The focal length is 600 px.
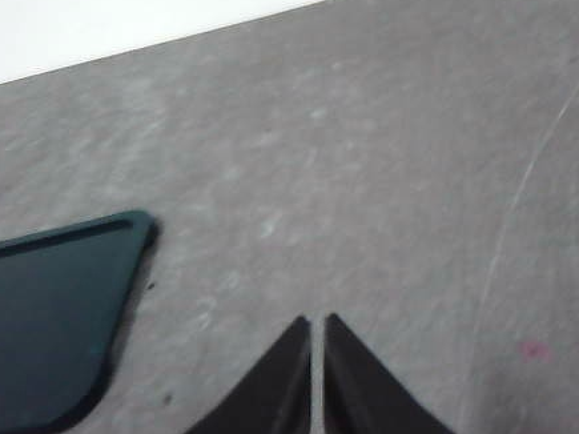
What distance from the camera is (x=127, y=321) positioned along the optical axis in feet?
1.060

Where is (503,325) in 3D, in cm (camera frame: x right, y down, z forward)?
(9.0, 4.5, 25.0)

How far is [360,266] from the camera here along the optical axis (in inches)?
11.96

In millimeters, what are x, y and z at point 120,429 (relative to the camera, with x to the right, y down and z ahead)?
(-73, 92, 268)

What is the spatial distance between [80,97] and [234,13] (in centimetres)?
19.5

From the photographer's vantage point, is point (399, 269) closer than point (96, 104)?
Yes

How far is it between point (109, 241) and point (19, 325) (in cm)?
7.1

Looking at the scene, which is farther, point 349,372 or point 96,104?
point 96,104

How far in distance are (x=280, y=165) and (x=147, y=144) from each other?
0.142 meters

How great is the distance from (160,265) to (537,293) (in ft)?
0.674

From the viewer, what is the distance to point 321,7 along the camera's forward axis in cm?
64.6

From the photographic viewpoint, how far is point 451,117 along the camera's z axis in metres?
0.390

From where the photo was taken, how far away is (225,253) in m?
0.344

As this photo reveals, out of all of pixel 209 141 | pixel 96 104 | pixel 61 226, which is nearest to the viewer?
pixel 61 226

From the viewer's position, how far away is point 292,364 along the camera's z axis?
0.100 m

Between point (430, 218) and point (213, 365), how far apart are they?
13.4 cm

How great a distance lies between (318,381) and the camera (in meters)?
0.255

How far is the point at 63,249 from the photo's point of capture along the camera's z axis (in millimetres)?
392

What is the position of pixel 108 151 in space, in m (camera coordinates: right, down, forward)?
(-0.149, -0.055, 0.500)

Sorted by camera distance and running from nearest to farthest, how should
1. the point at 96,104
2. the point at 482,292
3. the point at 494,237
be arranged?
the point at 482,292 → the point at 494,237 → the point at 96,104

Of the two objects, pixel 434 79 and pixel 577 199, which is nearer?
pixel 577 199

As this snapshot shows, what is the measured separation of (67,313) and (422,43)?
346 millimetres

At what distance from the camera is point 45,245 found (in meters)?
0.406
